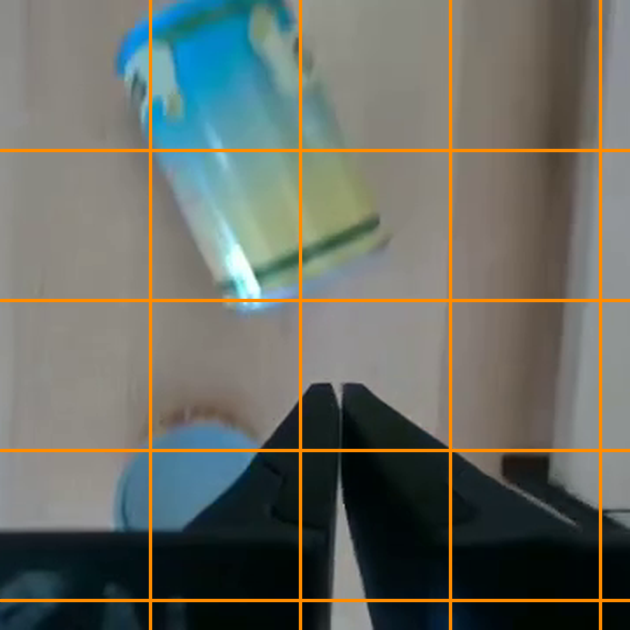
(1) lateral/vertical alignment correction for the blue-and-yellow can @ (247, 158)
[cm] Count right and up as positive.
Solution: (-1.9, +3.8)
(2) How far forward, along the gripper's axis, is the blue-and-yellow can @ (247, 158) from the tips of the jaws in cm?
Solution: 9.1
